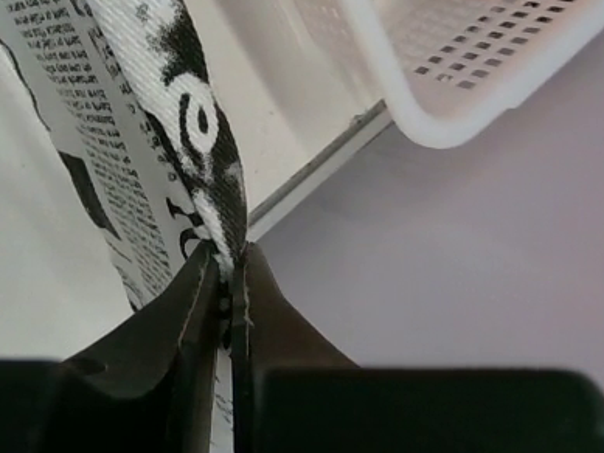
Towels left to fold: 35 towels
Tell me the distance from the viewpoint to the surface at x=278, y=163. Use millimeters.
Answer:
356
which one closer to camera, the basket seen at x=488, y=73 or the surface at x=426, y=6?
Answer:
basket seen at x=488, y=73
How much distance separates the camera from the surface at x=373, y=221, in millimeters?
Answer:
377
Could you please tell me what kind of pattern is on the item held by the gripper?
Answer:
Newspaper-style printed text
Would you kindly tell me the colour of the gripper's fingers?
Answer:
Black
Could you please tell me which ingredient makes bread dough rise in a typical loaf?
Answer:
Yeast
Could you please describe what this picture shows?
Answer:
A dark gripper holds a piece of black and white printed fabric above a pale surface, with part of a white plastic basket at the top right.
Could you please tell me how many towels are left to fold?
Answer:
35 towels
